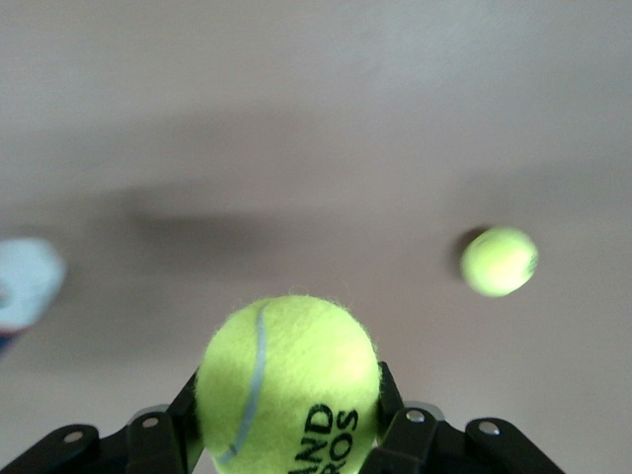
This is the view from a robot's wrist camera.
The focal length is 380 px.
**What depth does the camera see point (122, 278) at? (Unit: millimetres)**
Point (122, 278) is at a depth of 442 mm.

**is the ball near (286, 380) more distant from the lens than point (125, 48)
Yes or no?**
no

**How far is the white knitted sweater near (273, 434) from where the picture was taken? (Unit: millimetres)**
I'd need a view that shows the white knitted sweater, and this one doesn't.

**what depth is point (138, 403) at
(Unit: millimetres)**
Looking through the camera, point (138, 403) is about 510 mm away.

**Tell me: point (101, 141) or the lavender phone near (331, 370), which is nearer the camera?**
I can't see the lavender phone here.

